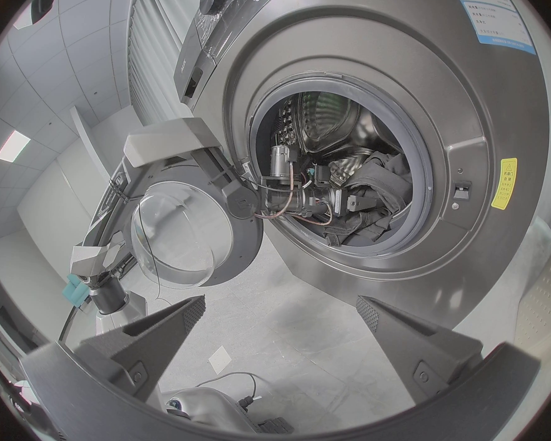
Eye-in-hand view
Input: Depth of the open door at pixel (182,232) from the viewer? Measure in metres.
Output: 0.399m
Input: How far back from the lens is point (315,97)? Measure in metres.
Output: 0.410m
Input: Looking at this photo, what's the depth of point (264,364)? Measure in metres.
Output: 0.447m
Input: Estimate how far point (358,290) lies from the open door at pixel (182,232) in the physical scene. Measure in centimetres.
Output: 49.2cm
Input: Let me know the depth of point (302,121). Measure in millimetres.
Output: 504mm
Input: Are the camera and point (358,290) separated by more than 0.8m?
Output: No
